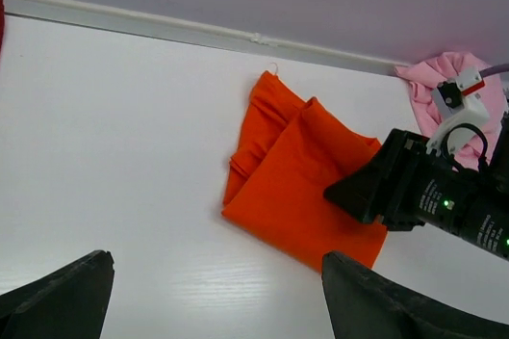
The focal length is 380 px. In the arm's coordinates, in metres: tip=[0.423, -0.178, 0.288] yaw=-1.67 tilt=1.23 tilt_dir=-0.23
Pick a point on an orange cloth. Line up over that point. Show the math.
Orange cloth: pixel (294, 150)
Going straight down, the gripper lands at: (140, 309)
Offset right in the image: about 0.166 m
Offset up in the image: about 0.187 m
Image right, in the arm's axes = (cos(yaw), sin(yaw)) = (cos(-1.67), sin(-1.67)) = (-0.099, -0.995)
Image up, in the arm's axes = (-sin(yaw), cos(yaw)) = (0.995, -0.099)
Move = offset right * image right + offset up * image up = 0.166 * (-0.099, -0.995) + 0.187 * (0.995, -0.099) = (0.170, -0.184) m
Goal = tip + move = (0.423, -0.178) + (0.170, -0.184) = (0.593, -0.362) m
Length of the move = sqrt(0.170^2 + (-0.184)^2) = 0.251 m
Lined up before moving (within 0.02 m)? 0.251 >= 0.02, so no
